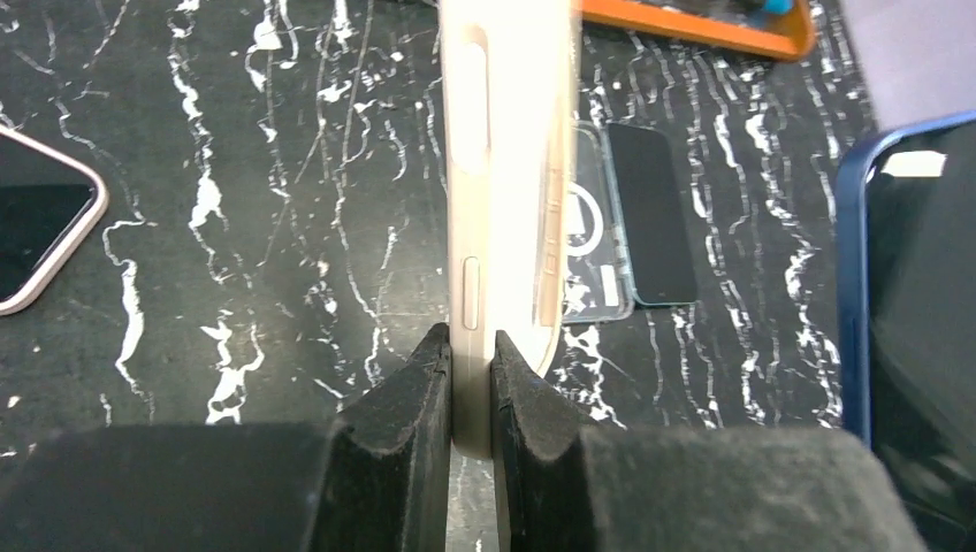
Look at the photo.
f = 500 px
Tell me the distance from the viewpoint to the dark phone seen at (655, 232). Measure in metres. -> Somewhere near 0.384 m.
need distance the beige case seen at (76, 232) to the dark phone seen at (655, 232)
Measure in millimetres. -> The distance is about 358 mm.
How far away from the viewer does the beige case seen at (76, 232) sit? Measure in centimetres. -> Estimated at 22.3 cm.
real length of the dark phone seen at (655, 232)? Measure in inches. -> 5.8 in or so.
